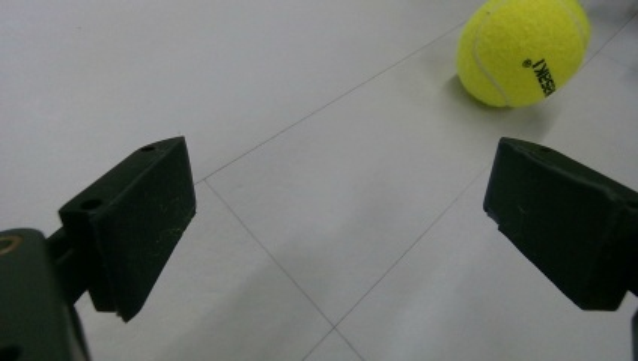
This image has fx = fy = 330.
* **camera range to the surface at column 233, row 304:** 130 millimeters
* **camera range to the surface at column 623, row 245:** 61 millimeters
* **camera range to the surface at column 422, row 103:** 208 millimeters
* **camera range to the surface at column 340, row 178:** 169 millimeters
* **camera range to the surface at column 343, row 342:** 124 millimeters
* **camera range to the surface at column 30, row 15:** 228 millimeters
* **the surface at column 524, row 124 distance from the surface at column 233, row 304:** 200 millimeters
